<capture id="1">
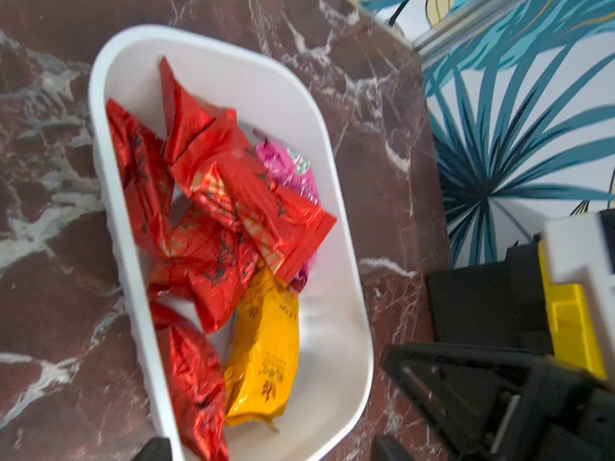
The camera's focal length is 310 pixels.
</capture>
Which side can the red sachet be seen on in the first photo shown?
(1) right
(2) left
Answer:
(2)
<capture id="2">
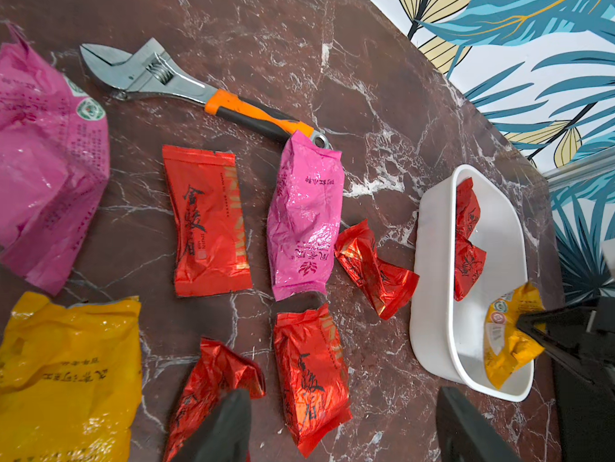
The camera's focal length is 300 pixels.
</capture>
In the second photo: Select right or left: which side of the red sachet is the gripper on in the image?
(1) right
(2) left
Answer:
(1)
